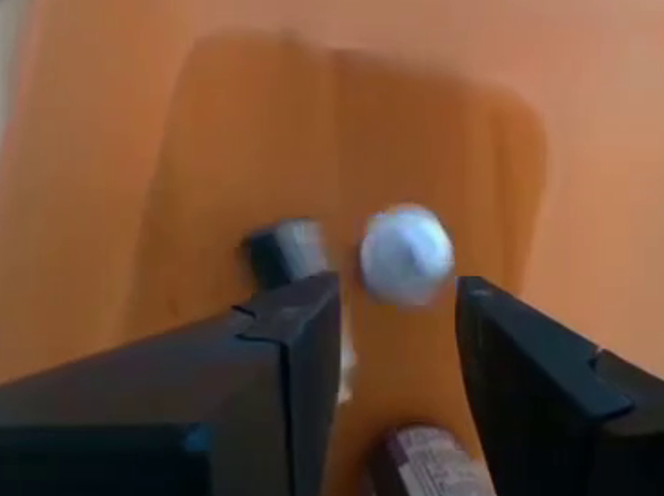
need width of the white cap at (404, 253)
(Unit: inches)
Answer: 1.0 inches.
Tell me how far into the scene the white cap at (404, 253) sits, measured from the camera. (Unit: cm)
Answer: 15.7 centimetres.
